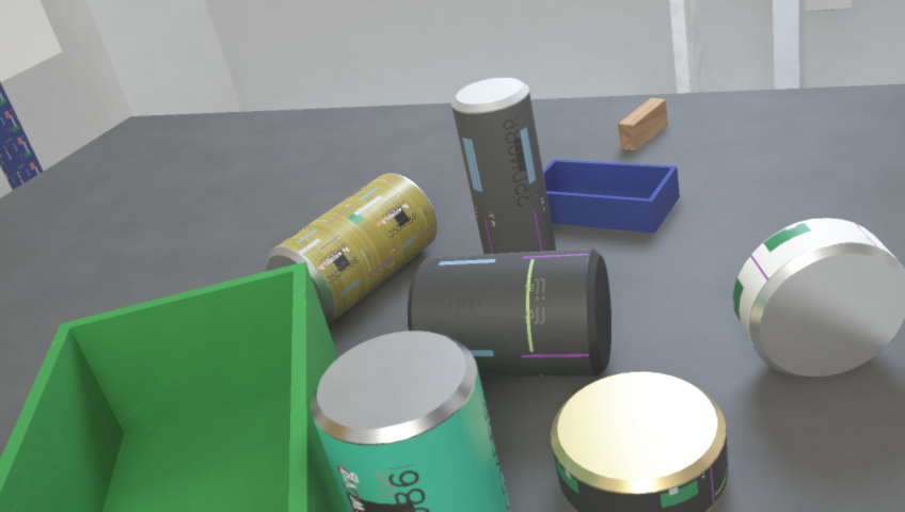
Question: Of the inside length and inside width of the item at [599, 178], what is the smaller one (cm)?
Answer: Around 5.0 centimeters

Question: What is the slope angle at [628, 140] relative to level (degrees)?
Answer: Around 90°

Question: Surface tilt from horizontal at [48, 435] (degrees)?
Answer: Around 90°

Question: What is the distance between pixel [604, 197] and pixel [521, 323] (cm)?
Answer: Around 19.7 centimeters

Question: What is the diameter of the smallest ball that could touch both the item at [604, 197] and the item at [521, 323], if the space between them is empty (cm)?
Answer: Around 11.6 centimeters

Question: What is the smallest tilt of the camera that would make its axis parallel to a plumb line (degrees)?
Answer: Around 60°

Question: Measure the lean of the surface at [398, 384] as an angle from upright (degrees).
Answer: Around 90°

